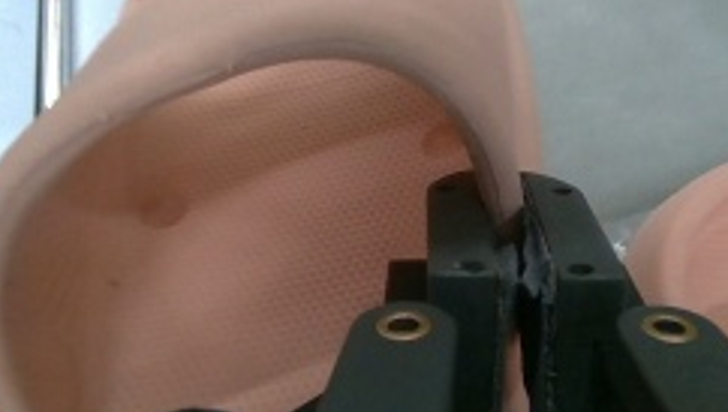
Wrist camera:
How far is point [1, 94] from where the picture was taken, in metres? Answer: 0.242 m
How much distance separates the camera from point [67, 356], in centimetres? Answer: 11.6 cm
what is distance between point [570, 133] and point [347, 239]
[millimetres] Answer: 88 mm
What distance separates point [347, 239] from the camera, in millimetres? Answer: 139 mm
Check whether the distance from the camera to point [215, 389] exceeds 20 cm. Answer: no
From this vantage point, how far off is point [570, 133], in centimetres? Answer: 19.2 cm
